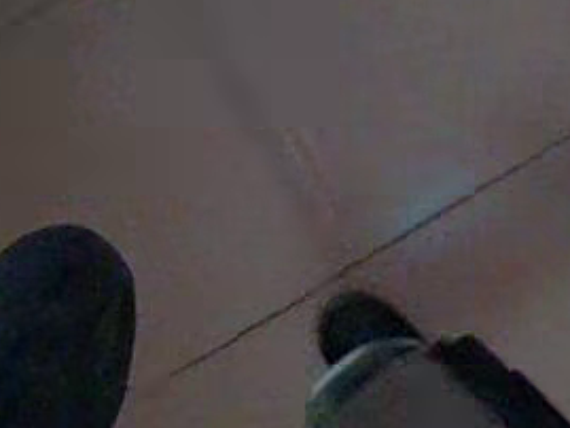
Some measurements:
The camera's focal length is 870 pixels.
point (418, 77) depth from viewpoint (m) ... 0.640
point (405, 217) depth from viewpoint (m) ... 0.645
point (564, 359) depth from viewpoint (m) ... 0.645
